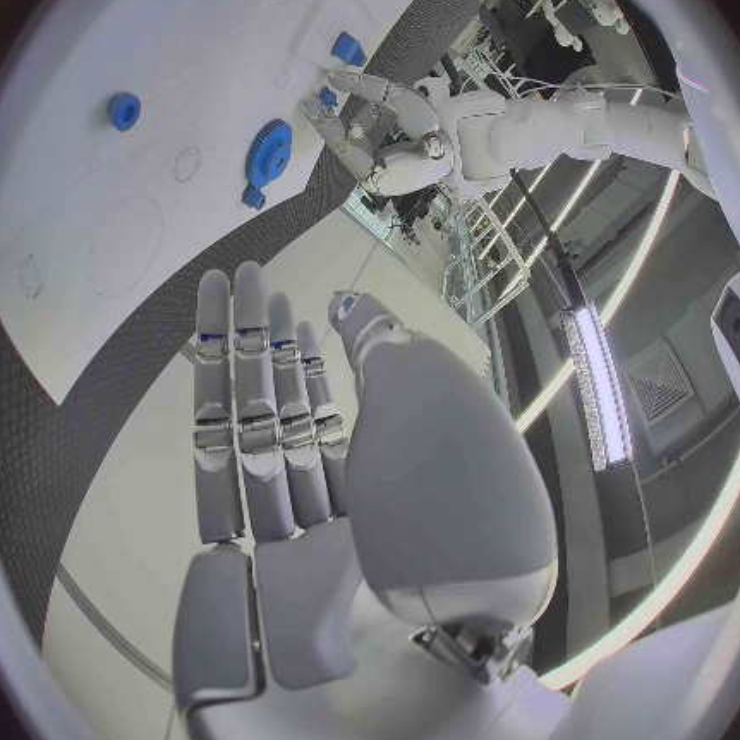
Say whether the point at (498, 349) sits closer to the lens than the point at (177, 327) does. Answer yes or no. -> no
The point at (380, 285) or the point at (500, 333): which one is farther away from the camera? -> point at (500, 333)
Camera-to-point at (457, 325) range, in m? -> 1.25
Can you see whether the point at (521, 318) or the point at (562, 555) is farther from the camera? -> point at (521, 318)
